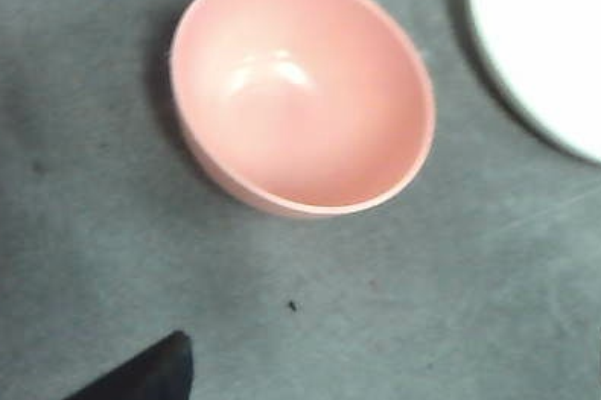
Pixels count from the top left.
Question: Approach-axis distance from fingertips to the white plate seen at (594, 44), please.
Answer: 38.2cm.

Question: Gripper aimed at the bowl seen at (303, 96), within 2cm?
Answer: no

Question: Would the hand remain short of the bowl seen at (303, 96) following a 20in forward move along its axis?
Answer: no

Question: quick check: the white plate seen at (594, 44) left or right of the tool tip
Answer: Easy: right.

